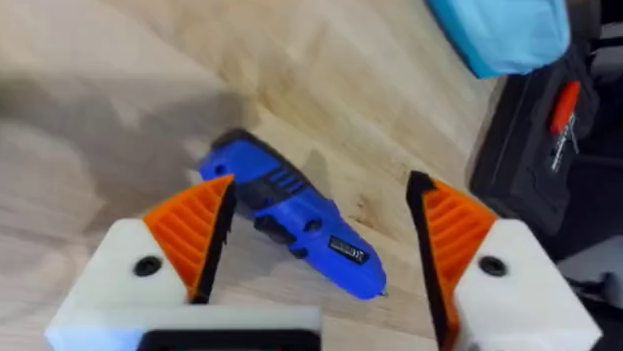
[request] Depth of the surface at x=531, y=170 from the viewer (centimetres)? Just the number.
[reply] 43.1
[request] Camera-to-surface at x=22, y=303 range (centimetres)? Just the number.
[reply] 20.6
[request] How far is the surface at x=378, y=14 away from the surface at x=531, y=170 (centimetres)? Just the number.
[reply] 26.5
[request] camera to the surface at x=401, y=228 distance pls
Measure in centimetres. Just the number.
[reply] 39.8
[request] Camera distance of the surface at x=266, y=124 (centimetres)? Just the number.
[reply] 28.0
[request] The surface at x=397, y=178 farther than the surface at x=502, y=313 by (centimetres)? Just the number.
[reply] 25.9
[request] Please report the distance between the lens and the surface at x=378, y=14. Measure in centimetres. Just the number.
[reply] 33.1
